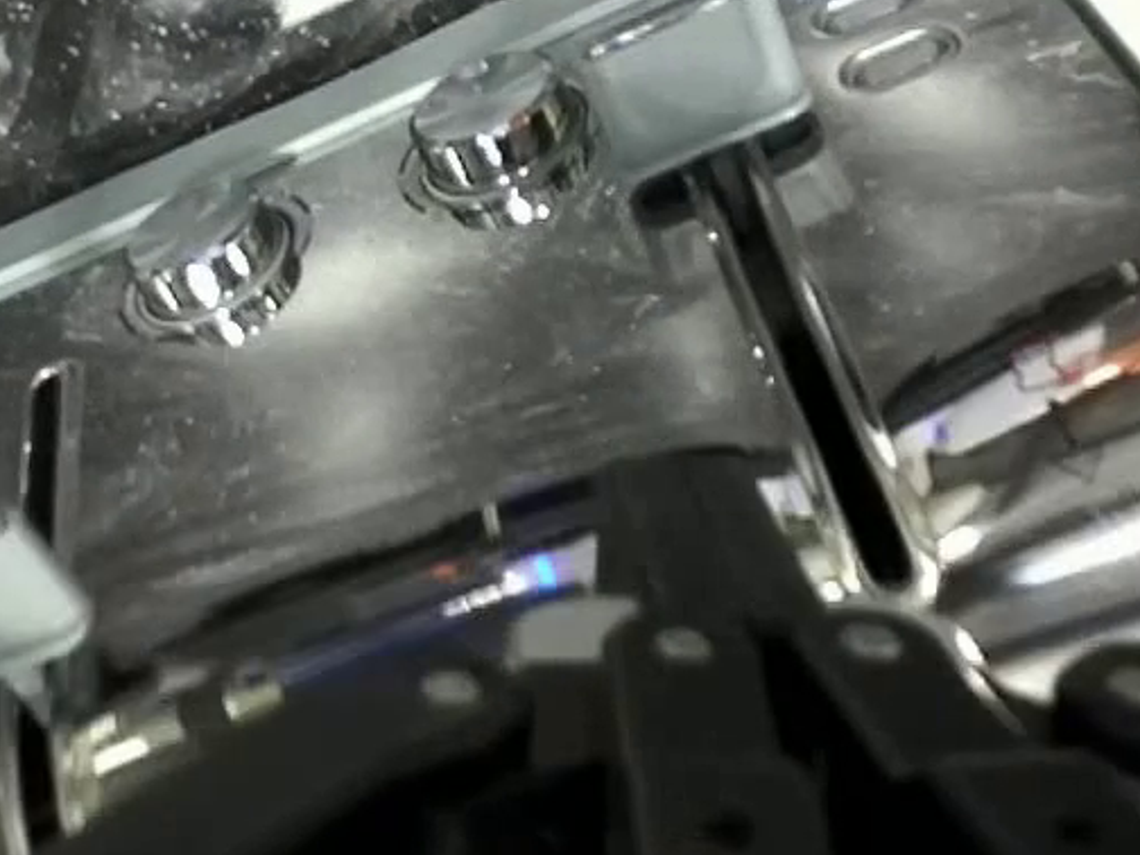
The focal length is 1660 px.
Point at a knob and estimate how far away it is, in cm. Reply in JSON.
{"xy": [222, 240], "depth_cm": 27.6}
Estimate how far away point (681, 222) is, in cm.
25.6
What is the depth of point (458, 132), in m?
0.268
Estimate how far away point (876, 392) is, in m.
0.225
